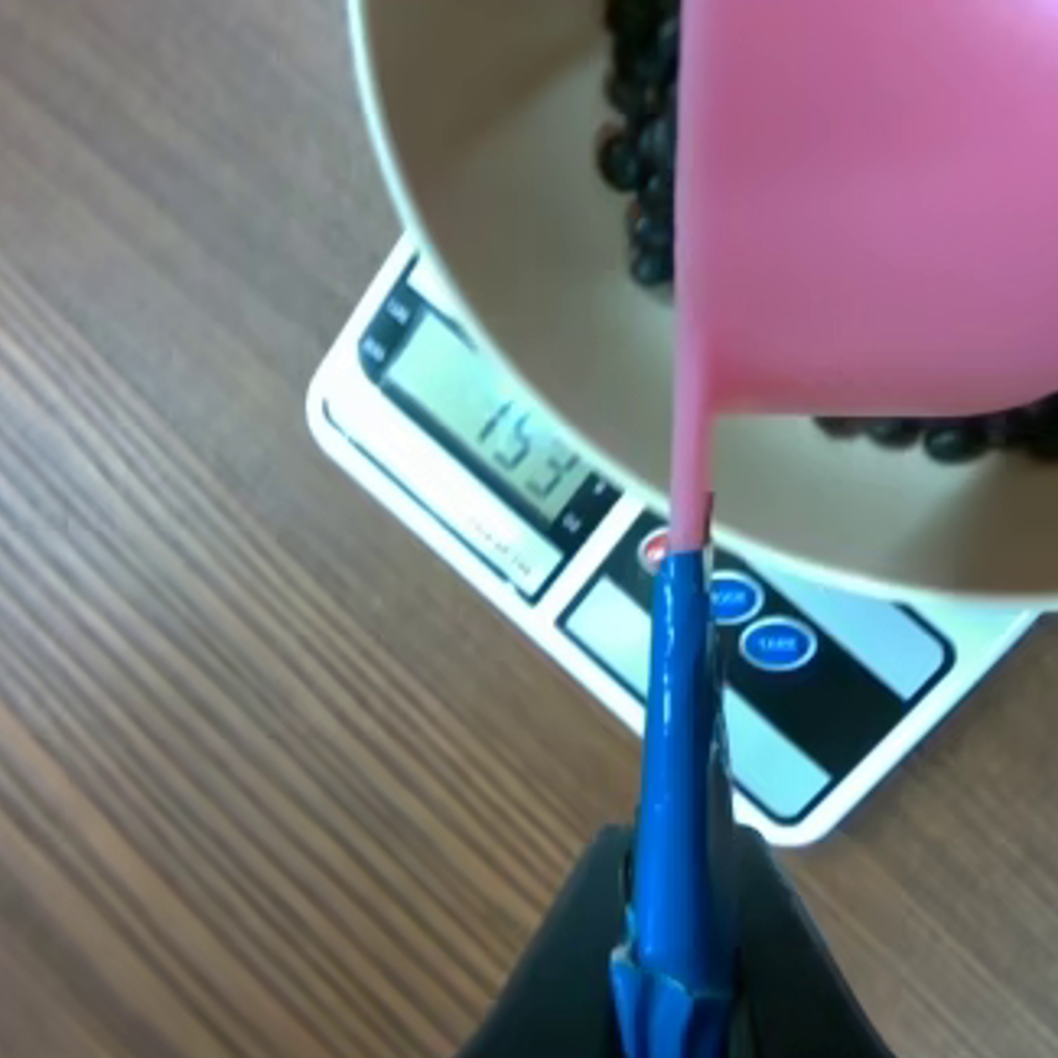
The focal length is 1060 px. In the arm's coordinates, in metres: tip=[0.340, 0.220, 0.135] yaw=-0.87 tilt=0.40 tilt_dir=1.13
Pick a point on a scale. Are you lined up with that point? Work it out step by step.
Scale: pixel (848, 668)
Going straight down, the gripper lands at: (790, 625)
Gap right in the image ≈ 0.012 m
Gap up in the image ≈ -0.009 m
Image right, in the arm's axes = (cos(yaw), sin(yaw)) = (cos(-0.87), sin(-0.87)) = (0.645, -0.764)
Image up, in the arm's axes = (-sin(yaw), cos(yaw)) = (0.764, 0.645)
Move = gap right × image right + gap up × image up = 0.012 × (0.645, -0.764) + (-0.009) × (0.764, 0.645) = (0.001, -0.015) m
New position = tip + move = (0.340, 0.220) + (0.001, -0.015) = (0.341, 0.205) m
Distance to move = √(0.001² + (-0.015)²) = 0.015 m
Lined up (within 0.02 m)? 0.015 < 0.02, so yes
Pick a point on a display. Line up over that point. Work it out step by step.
Display: pixel (437, 375)
Going straight down, the gripper lands at: (790, 625)
Gap right in the image ≈ -0.077 m
Gap up in the image ≈ 0.051 m
Image right, in the arm's axes = (cos(yaw), sin(yaw)) = (cos(-0.87), sin(-0.87)) = (0.645, -0.764)
Image up, in the arm's axes = (-sin(yaw), cos(yaw)) = (0.764, 0.645)
Move = gap right × image right + gap up × image up = -0.077 × (0.645, -0.764) + 0.051 × (0.764, 0.645) = (-0.011, 0.092) m
New position = tip + move = (0.340, 0.220) + (-0.011, 0.092) = (0.329, 0.312) m
Distance to move = √((-0.011)² + 0.092²) = 0.093 m
Lined up before the move (within 0.02 m)? 0.093 ≥ 0.02, so no
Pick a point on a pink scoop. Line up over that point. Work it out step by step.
Pink scoop: pixel (994, 79)
Going straight down, the gripper lands at: (790, 625)
Gap right in the image ≈ 0.025 m
Gap up in the image ≈ 0.067 m
Image right, in the arm's axes = (cos(yaw), sin(yaw)) = (cos(-0.87), sin(-0.87)) = (0.645, -0.764)
Image up, in the arm's axes = (-sin(yaw), cos(yaw)) = (0.764, 0.645)
Move = gap right × image right + gap up × image up = 0.025 × (0.645, -0.764) + 0.067 × (0.764, 0.645) = (0.067, 0.024) m
New position = tip + move = (0.340, 0.220) + (0.067, 0.024) = (0.407, 0.244) m
Distance to move = √(0.067² + 0.024²) = 0.071 m
Lined up before the move (within 0.02 m)? 0.071 ≥ 0.02, so no
